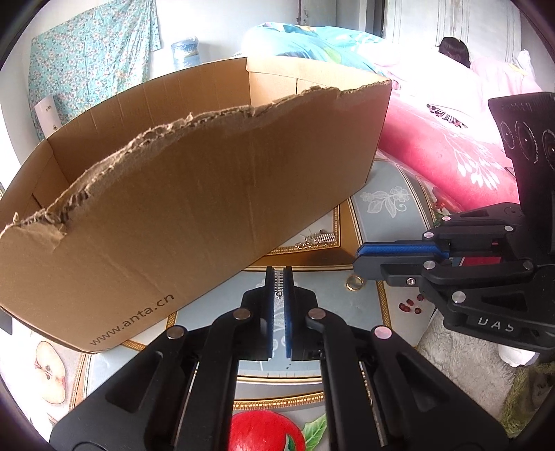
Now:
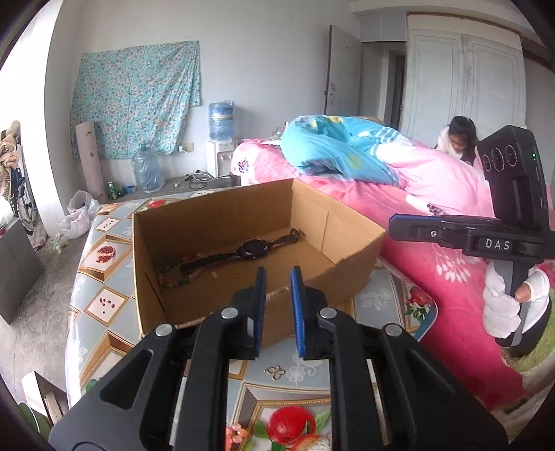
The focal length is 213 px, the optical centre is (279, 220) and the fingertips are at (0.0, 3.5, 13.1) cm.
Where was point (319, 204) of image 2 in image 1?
[284, 75]
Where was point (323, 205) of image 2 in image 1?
[290, 74]
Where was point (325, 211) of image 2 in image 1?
[293, 79]
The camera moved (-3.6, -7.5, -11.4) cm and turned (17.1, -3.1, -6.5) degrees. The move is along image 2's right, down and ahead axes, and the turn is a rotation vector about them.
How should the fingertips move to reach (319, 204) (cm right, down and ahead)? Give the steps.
Same point in image 1: (284, 75)
Lens distortion: too large to triangulate
Depth by eye ~ 36.8 cm
Right of the camera ~ 7.0 cm
Down from the camera ~ -2.9 cm
From the fingertips = (right, down, depth) - fingertips = (7.0, -2.9, 36.8) - (0.0, 3.5, 13.1) = (7.0, -6.4, 23.7) cm
Is that point where the fingertips would close? no
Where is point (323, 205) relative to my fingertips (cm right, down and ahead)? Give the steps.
Same point in image 1: (290, 74)
Lens distortion: too large to triangulate
Depth by eye ~ 35.7 cm
Right of the camera ~ 7.6 cm
Down from the camera ~ -2.6 cm
From the fingertips = (right, down, depth) - fingertips = (7.6, -2.6, 35.7) - (0.0, 3.5, 13.1) = (7.6, -6.1, 22.6) cm
Is that point where the fingertips would close? no
